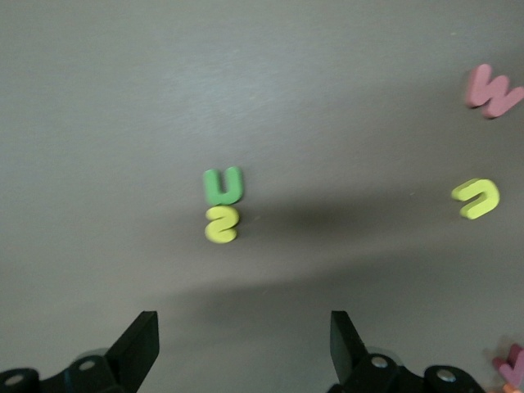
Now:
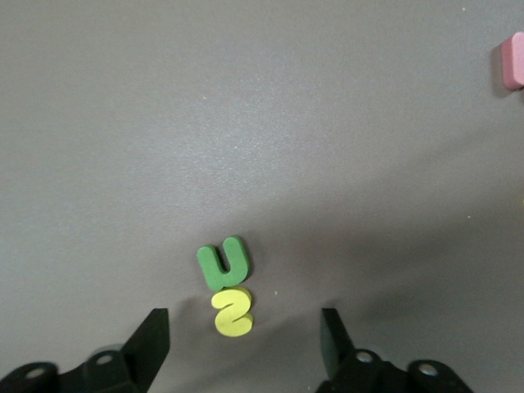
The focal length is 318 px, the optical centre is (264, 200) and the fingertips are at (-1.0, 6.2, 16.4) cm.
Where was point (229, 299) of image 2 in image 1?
[221, 214]
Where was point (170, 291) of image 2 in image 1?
[175, 200]
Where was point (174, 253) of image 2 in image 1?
[185, 170]
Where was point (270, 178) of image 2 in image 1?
[273, 129]
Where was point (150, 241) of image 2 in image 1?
[165, 157]
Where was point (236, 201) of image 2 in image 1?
[243, 140]
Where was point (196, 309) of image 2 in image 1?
[193, 217]
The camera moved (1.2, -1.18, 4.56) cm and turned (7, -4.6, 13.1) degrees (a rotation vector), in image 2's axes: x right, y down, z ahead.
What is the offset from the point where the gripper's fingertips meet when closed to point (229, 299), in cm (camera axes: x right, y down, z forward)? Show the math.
Same point in image 1: (221, 214)
Lens distortion: small
Without the rotation = (221, 214) rotated by (-7, 4.6, -13.1) degrees = (255, 259)
Shift in y = 259 - 299 = -40 px
Pixels from centre = 259 - 200 = 59 px
Depth = (focal length * move down - pixels from centre * move ahead) / shift = (318 * (-1.18) - 59 * 4.56) / (-40) = (-375.24 - 269.04) / (-40) = -644.28 / (-40) = 16.1 cm
Right of the camera = (x - centre x) * depth / focal length = (229 - 264) * 16.1 / 318 = -1.8 cm
Down from the camera = (y - centre y) * depth / focal length = (299 - 200) * 16.1 / 318 = 5.0 cm
From the fingertips = (right, down, depth) - fingertips = (-1.8, 5.0, 16.1) - (-1.0, 6.2, 16.4) = (-0.8, -1.2, -0.3) cm
Would the fingertips close on that exact spot? maybe
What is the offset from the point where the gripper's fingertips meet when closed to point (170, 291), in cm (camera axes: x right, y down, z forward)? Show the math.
Same point in image 1: (175, 200)
Lens distortion: small
Without the rotation = (175, 200) rotated by (-7, 4.6, -13.1) degrees = (208, 256)
Shift in x = 208 - 170 = 38 px
Pixels from centre = 208 - 264 = -56 px
Depth = (focal length * move right - pixels from centre * move ahead) / shift = (318 * 1.2 - (-56) * 4.56) / 38 = (381.6 - (-255.36)) / 38 = 636.96 / 38 = 16.8 cm
Right of the camera = (x - centre x) * depth / focal length = (170 - 264) * 16.8 / 318 = -5.0 cm
Down from the camera = (y - centre y) * depth / focal length = (291 - 200) * 16.8 / 318 = 4.8 cm
From the fingertips = (right, down, depth) - fingertips = (-5.0, 4.8, 16.8) - (-1.0, 6.2, 16.4) = (-4.0, -1.4, 0.4) cm
Would the fingertips close on that exact spot? maybe
